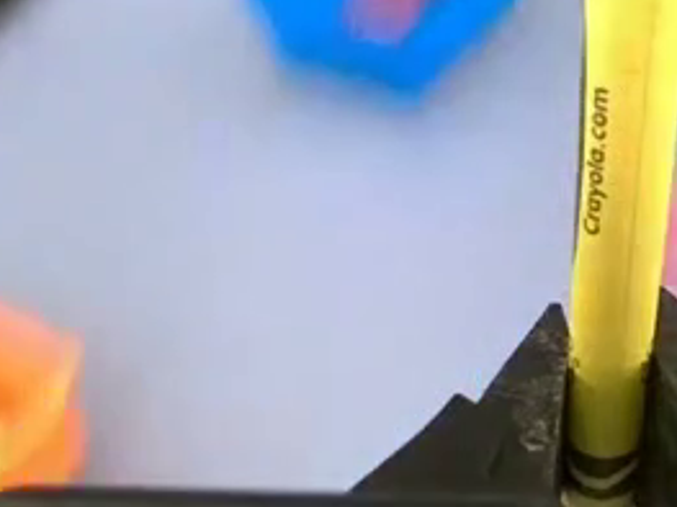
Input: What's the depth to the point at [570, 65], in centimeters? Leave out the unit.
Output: 44.7
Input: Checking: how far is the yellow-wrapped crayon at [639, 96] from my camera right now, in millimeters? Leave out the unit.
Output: 65
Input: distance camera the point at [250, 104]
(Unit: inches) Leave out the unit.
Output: 18.1
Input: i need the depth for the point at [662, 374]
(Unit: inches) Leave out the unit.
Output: 2.9
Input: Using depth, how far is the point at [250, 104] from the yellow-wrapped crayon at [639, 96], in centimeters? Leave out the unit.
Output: 40.7
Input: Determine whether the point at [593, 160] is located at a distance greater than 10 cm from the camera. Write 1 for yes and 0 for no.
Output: 0
